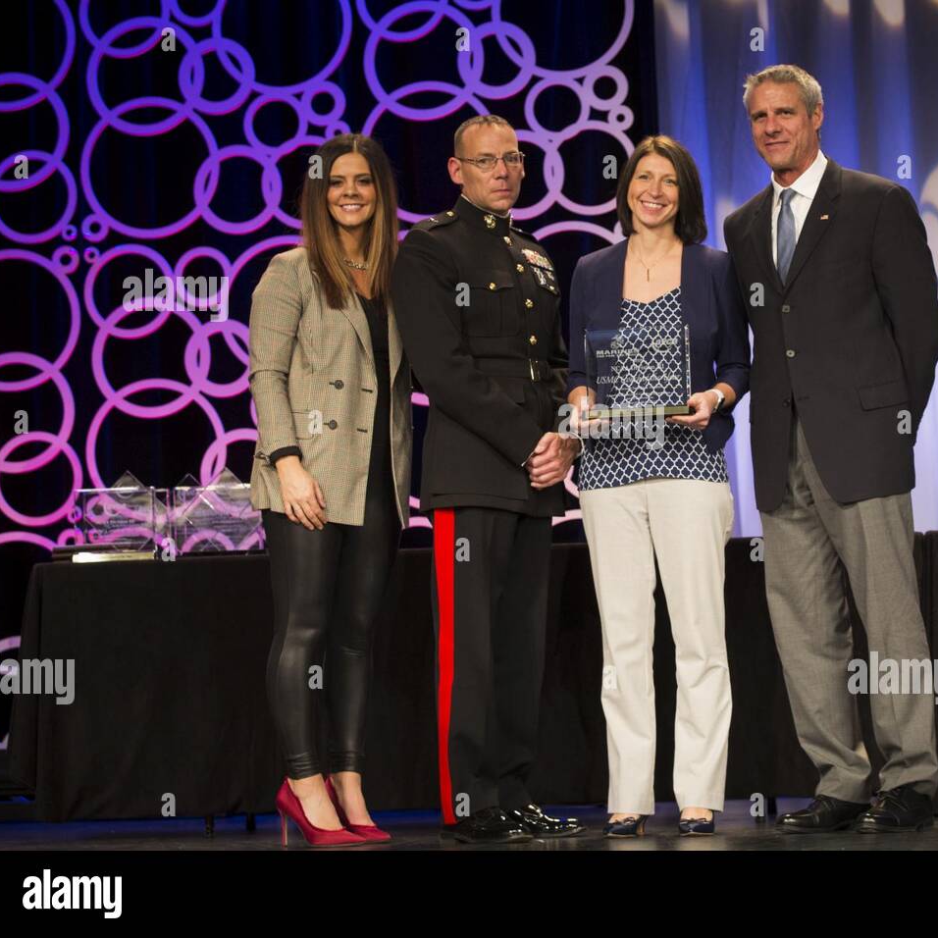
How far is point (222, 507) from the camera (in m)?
4.570
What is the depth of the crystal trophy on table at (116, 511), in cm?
452.3
